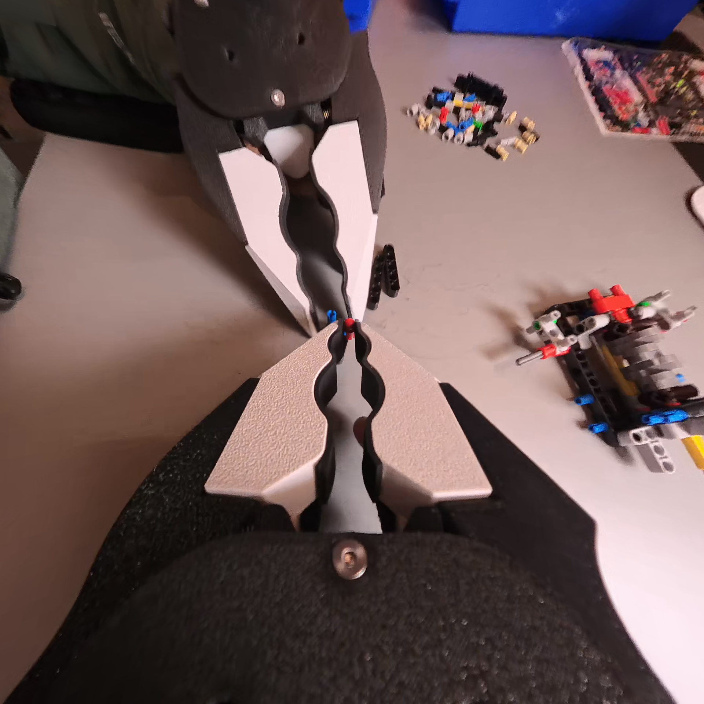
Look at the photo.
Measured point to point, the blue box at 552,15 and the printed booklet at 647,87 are 13.2 cm apart.
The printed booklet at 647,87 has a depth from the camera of 31.9 cm.
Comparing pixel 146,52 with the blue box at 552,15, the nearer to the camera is pixel 146,52.
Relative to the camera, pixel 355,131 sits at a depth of 14.0 cm.
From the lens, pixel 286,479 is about 6.6 cm away.
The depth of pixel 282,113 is 13.5 cm.
